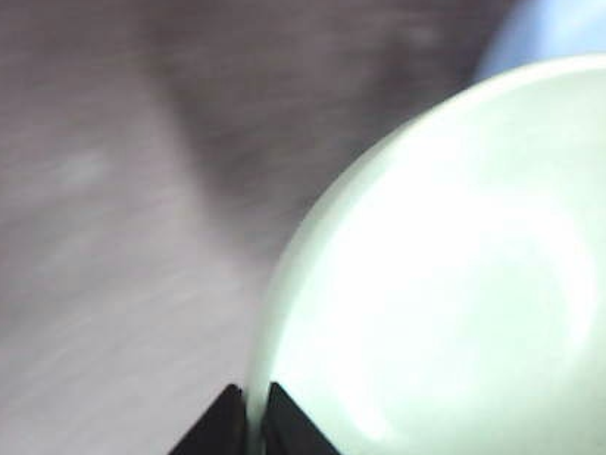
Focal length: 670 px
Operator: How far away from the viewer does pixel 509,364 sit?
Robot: 161 millimetres.
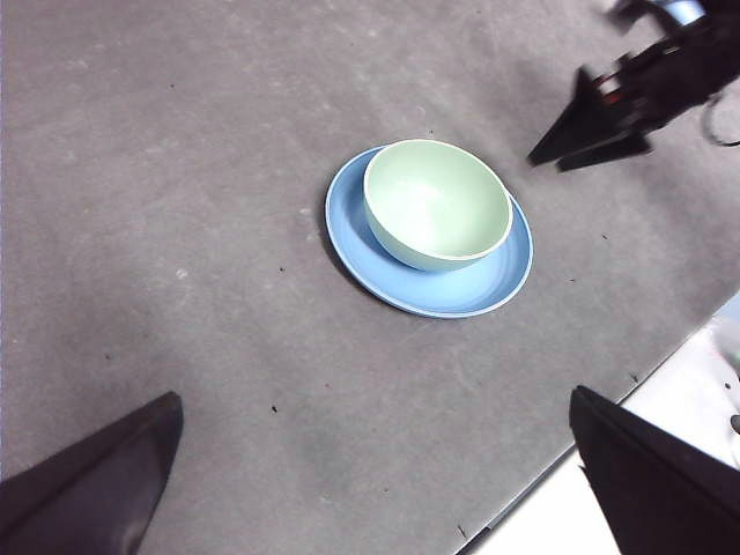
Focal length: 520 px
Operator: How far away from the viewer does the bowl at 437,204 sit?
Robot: 524 millimetres.
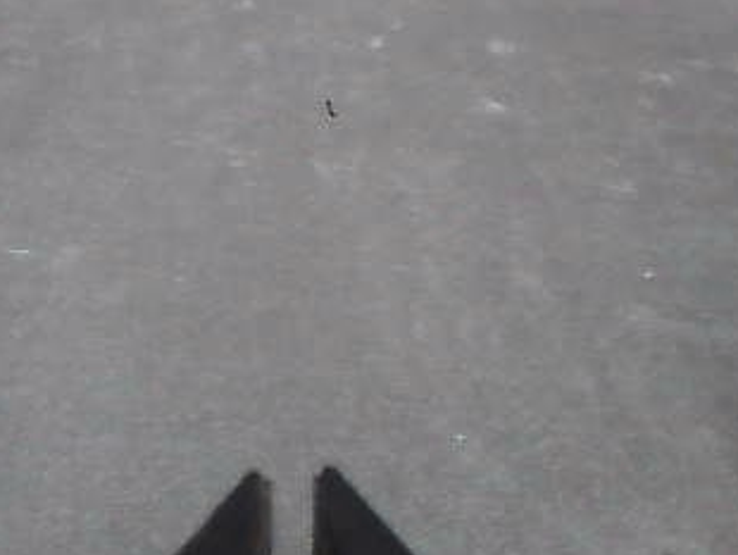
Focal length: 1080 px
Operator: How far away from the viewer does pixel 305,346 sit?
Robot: 336 millimetres.
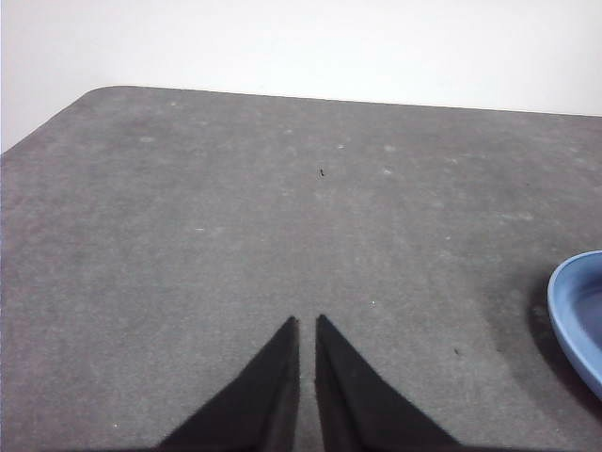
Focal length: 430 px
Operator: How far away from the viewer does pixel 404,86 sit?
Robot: 714 millimetres.
